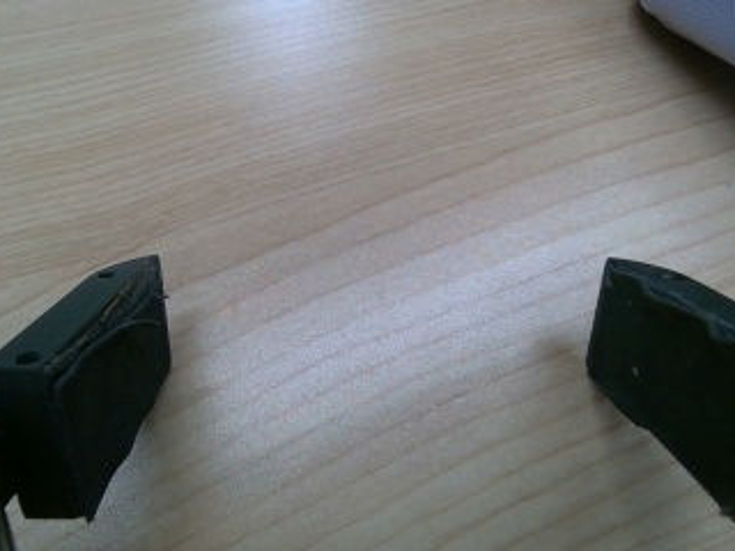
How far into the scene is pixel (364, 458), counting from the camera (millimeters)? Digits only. 92
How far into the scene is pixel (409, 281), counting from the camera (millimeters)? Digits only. 109
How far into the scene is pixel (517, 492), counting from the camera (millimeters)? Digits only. 91
